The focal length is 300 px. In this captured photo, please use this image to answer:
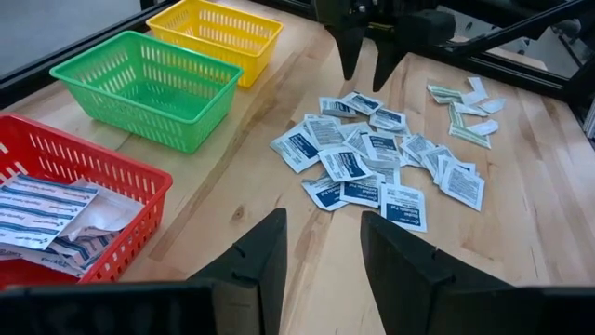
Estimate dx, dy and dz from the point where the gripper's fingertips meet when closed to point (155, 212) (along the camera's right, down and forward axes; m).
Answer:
(-0.122, 0.014, 0.123)

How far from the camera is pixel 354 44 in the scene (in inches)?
16.22

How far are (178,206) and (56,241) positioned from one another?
0.092 meters

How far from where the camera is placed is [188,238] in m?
0.256

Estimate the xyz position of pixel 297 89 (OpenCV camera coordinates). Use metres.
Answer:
(-0.004, -0.116, 0.436)

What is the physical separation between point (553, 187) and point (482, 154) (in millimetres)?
94

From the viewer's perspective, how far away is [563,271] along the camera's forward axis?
0.302 meters

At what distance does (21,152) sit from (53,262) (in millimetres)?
114

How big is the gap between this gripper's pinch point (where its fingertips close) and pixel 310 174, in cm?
22.0

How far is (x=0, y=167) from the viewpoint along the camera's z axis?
9.43 inches

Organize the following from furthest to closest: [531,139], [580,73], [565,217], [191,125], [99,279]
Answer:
[580,73]
[531,139]
[565,217]
[191,125]
[99,279]

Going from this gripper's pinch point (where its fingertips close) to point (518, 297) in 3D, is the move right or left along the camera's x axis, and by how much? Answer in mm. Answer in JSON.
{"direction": "right", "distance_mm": 19}

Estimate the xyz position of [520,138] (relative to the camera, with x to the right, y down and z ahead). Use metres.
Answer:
(0.335, -0.049, 0.455)

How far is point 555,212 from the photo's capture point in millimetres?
359

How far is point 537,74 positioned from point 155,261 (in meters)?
0.726

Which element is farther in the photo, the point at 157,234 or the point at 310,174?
the point at 310,174

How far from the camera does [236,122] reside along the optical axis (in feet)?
1.201

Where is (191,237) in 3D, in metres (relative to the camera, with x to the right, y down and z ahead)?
(-0.093, 0.058, 0.257)

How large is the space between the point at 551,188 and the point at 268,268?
18.17 inches

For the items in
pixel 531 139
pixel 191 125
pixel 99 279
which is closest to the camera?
pixel 99 279

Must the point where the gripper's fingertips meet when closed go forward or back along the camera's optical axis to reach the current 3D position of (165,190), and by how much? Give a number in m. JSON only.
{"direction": "forward", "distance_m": 0.113}

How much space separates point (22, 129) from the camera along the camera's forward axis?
24.0cm

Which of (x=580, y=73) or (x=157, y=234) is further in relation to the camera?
(x=580, y=73)

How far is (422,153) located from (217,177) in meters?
0.252

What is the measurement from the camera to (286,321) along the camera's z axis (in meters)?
0.226

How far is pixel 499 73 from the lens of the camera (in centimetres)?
57.3

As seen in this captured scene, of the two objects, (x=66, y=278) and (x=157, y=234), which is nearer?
(x=66, y=278)
